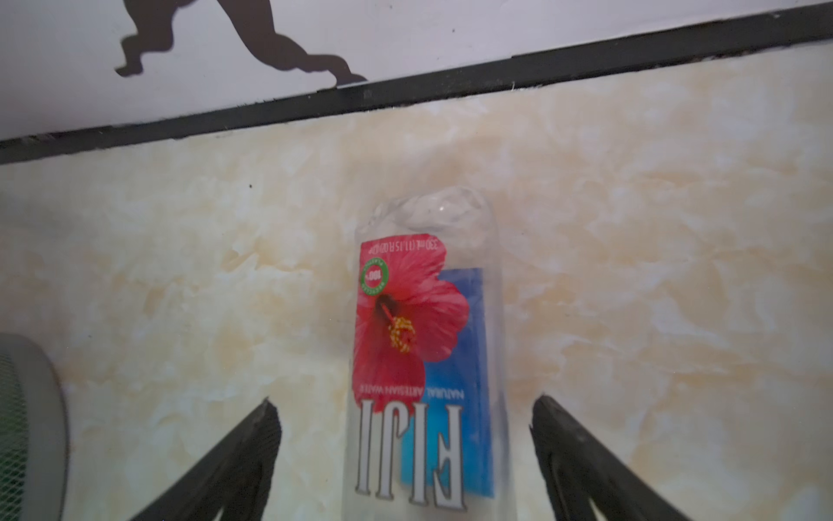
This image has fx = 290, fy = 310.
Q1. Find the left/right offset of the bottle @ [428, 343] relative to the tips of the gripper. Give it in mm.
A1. 9 mm right

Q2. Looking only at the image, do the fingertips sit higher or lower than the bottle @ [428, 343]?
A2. lower

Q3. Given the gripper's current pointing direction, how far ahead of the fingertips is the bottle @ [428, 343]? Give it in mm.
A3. 8 mm

